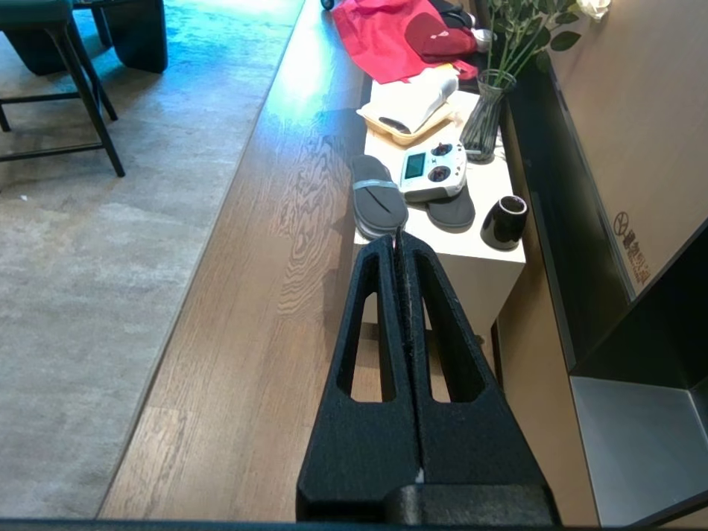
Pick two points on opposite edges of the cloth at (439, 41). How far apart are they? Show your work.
Actual span ~ 22.6 cm
Edge pixels: (407, 28), (468, 54)
Apparent span = sqrt((468 - 407)**2 + (54 - 28)**2) = 66 px
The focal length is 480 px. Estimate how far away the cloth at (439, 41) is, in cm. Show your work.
Distance from the camera = focal length * actual span / apparent span = 480 * 22.6 / 66 = 164.4 cm
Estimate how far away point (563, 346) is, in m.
0.938
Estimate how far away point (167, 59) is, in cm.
225.6
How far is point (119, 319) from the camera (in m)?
1.322
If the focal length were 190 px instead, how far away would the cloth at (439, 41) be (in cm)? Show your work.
Distance from the camera = focal length * actual span / apparent span = 190 * 22.6 / 66 = 65.1 cm
